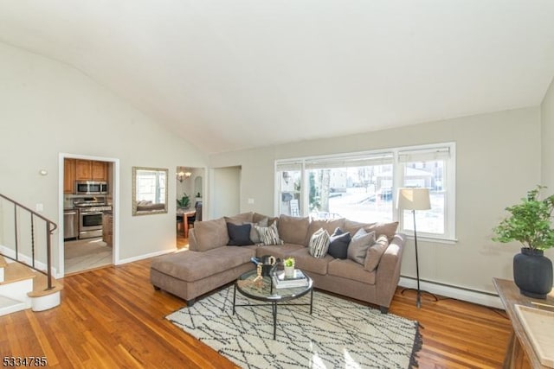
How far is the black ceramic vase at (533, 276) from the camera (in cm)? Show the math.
Endpoints: (533, 249), (533, 297)
Actual size ≈ 34.4 cm
Size in the image = 297 − 249 = 48 px
Focal length ≈ 240 px
Depth = focal length × actual size ÷ size in the image = 240 × 34.4 ÷ 48 = 172.0 cm
